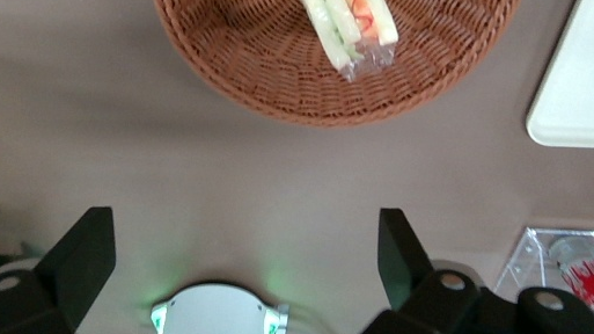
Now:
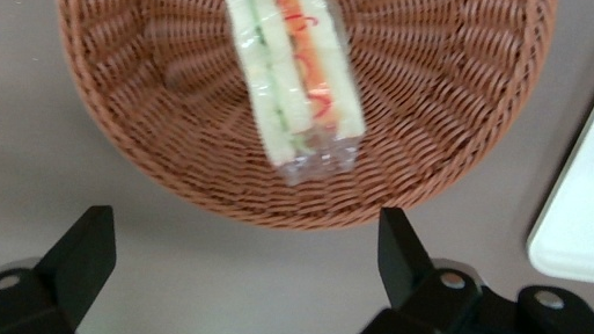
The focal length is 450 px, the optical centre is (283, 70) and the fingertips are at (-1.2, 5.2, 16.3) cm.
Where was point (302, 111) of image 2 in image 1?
[353, 28]
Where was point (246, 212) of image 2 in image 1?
[304, 117]
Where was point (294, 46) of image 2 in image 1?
out of view
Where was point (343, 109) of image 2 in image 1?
[382, 23]
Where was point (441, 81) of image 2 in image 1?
out of view
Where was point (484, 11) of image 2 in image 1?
out of view
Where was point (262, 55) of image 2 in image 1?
out of view
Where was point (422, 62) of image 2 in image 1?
out of view
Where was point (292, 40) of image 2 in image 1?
out of view
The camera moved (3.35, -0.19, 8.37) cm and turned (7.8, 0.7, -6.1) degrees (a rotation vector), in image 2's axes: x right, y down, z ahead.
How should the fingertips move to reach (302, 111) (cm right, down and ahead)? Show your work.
Match in image 1: (353, 28)
Lens distortion: small
With the camera's turn undone = (353, 28) rotated by (-7.8, -0.7, 6.1) degrees = (348, 97)
Shift in x = 348 − 302 = 46 px
Pixels from centre = 348 − 283 = 65 px
Depth = (focal length × move right − pixels from centre × move ahead) / shift = (450 × 3.35 − 65 × 8.37) / 46 = (1507.5 − 544.05) / 46 = 963.45 / 46 = 20.9 cm
Right of the camera = (x − centre x) × depth / focal length = (302 − 283) × 20.9 / 450 = 0.9 cm
Down from the camera = (y − centre y) × depth / focal length = (111 − 70) × 20.9 / 450 = 1.9 cm
Offset = (right, down, depth) − fingertips = (0.9, 1.9, 20.9) − (-1.2, 5.2, 16.3) = (2.1, -3.3, 4.6) cm
Between the fingers? no
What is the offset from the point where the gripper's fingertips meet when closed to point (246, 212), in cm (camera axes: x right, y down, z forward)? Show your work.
Match in image 1: (304, 117)
Lens distortion: small
With the camera's turn undone = (304, 117) rotated by (-7.8, -0.7, 6.1) degrees = (290, 182)
Shift in x = 290 − 246 = 44 px
Pixels from centre = 290 − 283 = 7 px
Depth = (focal length × move right − pixels from centre × move ahead) / shift = (450 × 3.35 − 7 × 8.37) / 44 = (1507.5 − 58.59) / 44 = 1448.91 / 44 = 32.9 cm
Right of the camera = (x − centre x) × depth / focal length = (246 − 283) × 32.9 / 450 = -2.7 cm
Down from the camera = (y − centre y) × depth / focal length = (212 − 70) × 32.9 / 450 = 10.4 cm
Offset = (right, down, depth) − fingertips = (-2.7, 10.4, 32.9) − (-1.2, 5.2, 16.3) = (-1.5, 5.2, 16.6) cm
Between the fingers? no
